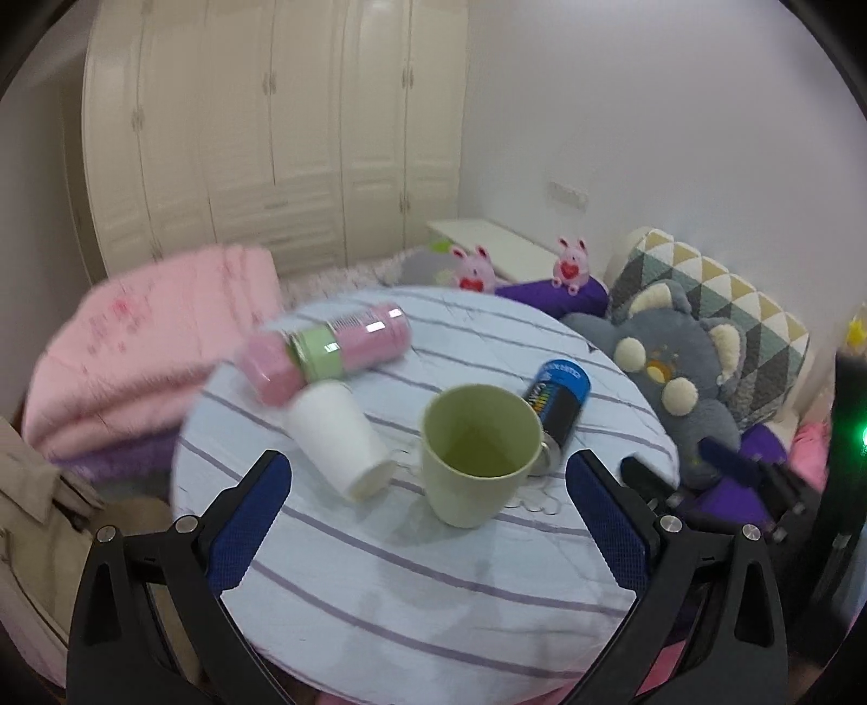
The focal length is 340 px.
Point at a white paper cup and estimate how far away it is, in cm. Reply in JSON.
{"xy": [329, 427], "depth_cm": 25.2}
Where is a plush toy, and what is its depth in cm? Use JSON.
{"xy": [570, 270], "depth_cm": 88.6}
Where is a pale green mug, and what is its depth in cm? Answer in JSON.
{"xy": [480, 431], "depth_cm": 25.3}
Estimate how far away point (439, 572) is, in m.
0.210
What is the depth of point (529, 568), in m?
0.211
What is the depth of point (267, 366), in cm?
31.5
